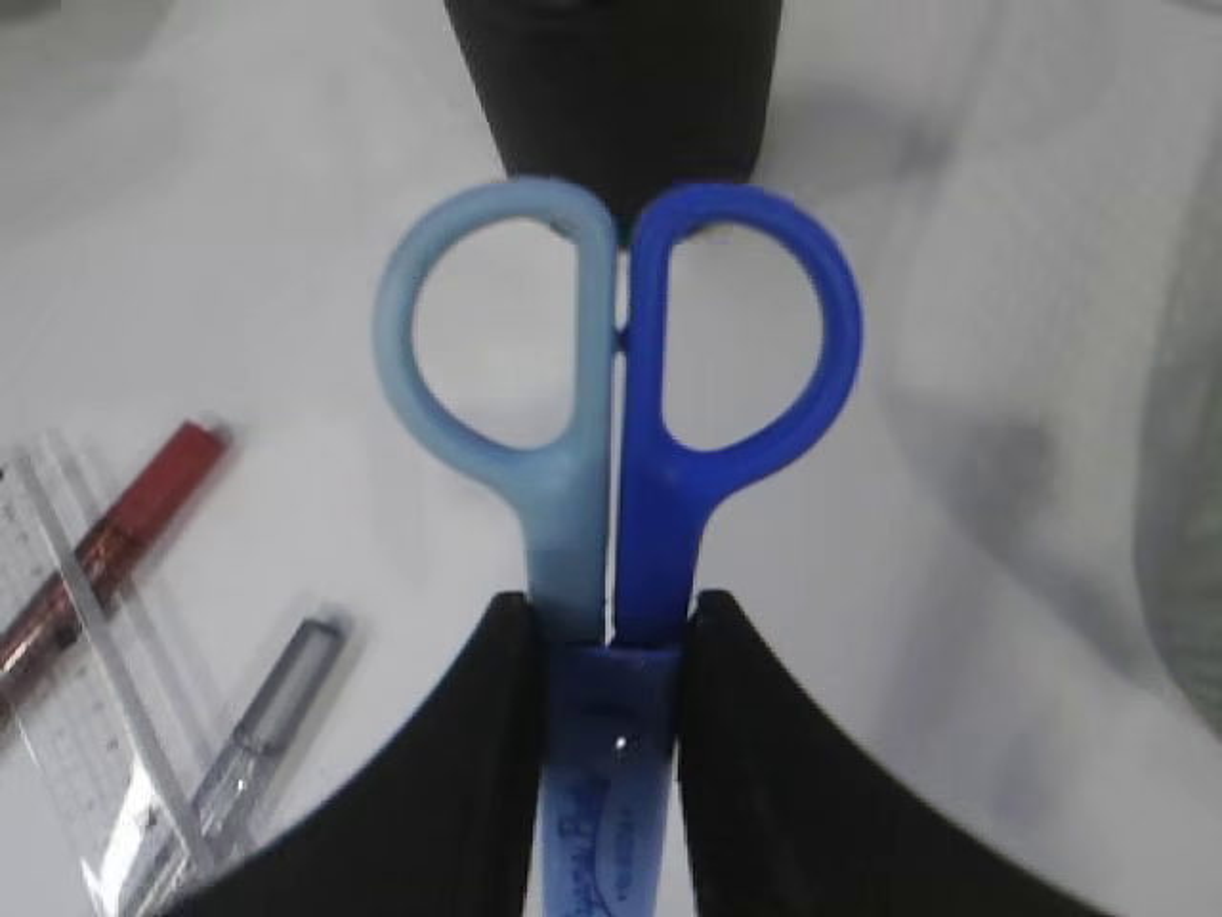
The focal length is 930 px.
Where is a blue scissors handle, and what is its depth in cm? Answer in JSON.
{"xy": [673, 486], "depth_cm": 10.7}
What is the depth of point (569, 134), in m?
0.220
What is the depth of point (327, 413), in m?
0.270
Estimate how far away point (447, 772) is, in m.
0.078
